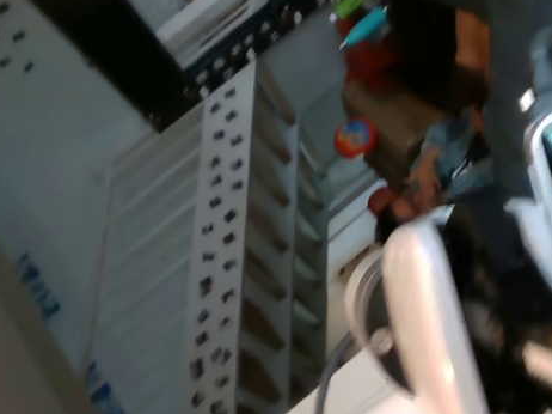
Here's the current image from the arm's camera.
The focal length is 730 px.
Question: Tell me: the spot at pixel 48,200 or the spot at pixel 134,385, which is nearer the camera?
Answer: spot at pixel 134,385

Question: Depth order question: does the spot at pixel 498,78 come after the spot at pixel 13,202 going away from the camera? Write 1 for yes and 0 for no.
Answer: 0

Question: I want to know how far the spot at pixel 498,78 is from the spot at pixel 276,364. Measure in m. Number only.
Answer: 2.77

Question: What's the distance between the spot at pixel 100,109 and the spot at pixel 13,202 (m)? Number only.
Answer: 0.72

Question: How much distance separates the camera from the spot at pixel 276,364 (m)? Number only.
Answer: 3.69

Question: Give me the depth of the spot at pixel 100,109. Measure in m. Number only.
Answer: 4.30

